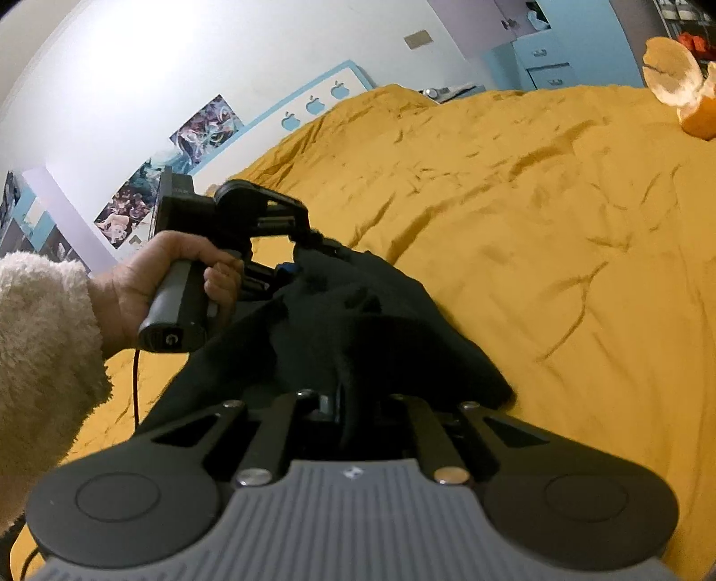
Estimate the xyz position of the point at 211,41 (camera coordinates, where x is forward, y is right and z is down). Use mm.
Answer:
(1464, -916, -1623)

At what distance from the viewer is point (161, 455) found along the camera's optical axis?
0.187 feet

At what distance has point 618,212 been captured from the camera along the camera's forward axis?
0.173 meters

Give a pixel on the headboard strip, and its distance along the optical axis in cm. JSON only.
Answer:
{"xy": [313, 105], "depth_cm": 174.8}

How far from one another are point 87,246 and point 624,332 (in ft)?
8.899

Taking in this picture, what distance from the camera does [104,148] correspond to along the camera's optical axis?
1.658 metres

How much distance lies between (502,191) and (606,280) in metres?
0.172

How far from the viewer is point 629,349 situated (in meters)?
0.113

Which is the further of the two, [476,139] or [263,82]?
[263,82]

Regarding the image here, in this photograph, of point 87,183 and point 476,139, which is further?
point 87,183

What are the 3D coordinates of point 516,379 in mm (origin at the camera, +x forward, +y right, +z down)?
(147, 76, 37)

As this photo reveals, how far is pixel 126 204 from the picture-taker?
1.885m

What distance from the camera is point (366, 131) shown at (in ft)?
4.476

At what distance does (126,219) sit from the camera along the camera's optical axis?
193.7 centimetres

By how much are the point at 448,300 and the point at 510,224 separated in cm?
8.6

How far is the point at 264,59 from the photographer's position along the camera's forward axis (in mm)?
1592

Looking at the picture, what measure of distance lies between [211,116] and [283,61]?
55.8 cm

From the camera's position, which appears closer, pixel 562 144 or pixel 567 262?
pixel 567 262
